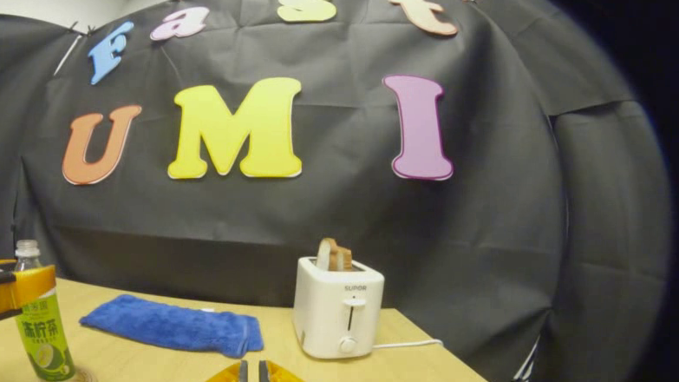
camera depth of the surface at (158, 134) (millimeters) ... 691
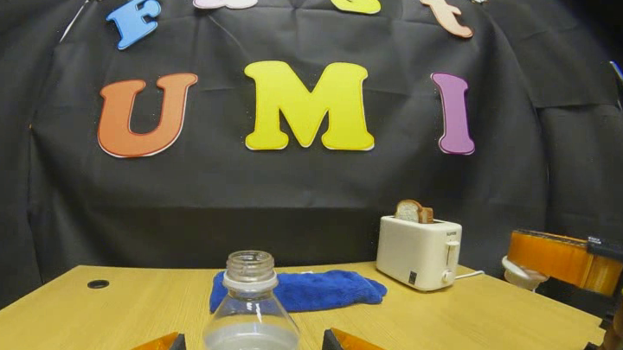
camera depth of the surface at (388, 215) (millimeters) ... 702
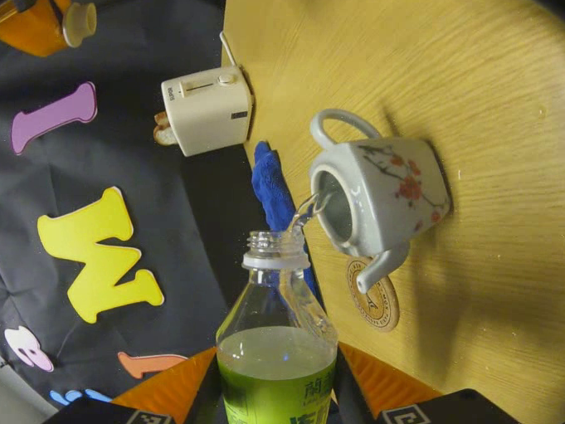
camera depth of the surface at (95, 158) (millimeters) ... 495
